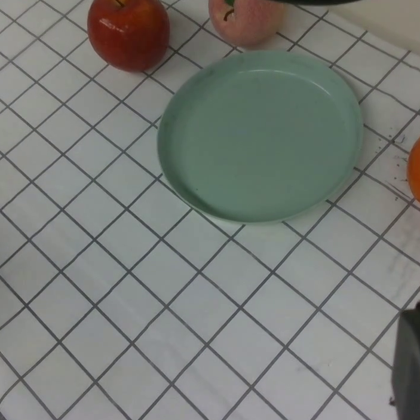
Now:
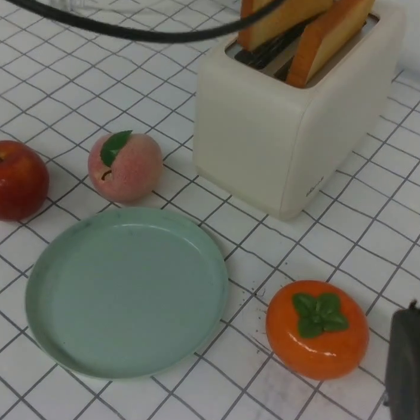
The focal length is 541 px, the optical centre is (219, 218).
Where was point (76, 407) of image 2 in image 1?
[213, 247]
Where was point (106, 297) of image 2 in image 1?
[234, 146]
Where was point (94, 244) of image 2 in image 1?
[220, 92]
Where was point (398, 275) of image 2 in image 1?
out of view
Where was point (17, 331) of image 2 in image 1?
[152, 179]
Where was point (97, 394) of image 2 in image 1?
[231, 236]
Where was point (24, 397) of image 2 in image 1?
[164, 238]
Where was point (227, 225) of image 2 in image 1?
[361, 66]
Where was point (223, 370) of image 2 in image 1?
[358, 217]
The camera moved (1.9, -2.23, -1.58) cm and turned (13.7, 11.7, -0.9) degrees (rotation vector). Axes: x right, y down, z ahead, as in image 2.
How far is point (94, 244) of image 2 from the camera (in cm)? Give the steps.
Match in image 1: (220, 92)
Lens distortion: small
Without the rotation = (220, 92) rotated by (-13.7, -11.7, 0.9) degrees = (110, 222)
Parallax in y = 222 - 244 = -22 px
Pixels from centre = 222 - 218 = 4 px
Depth = (focal length × move down - pixels from centre × move ahead) / parallax = (541 × (-2.23) - 4 × (-1.58)) / (-22) = (-1206.43 - (-6.32)) / (-22) = -1200.11 / (-22) = 54.6 cm
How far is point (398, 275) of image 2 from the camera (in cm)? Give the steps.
Match in image 1: out of view, so can't triangulate
Depth ≈ 54.2 cm
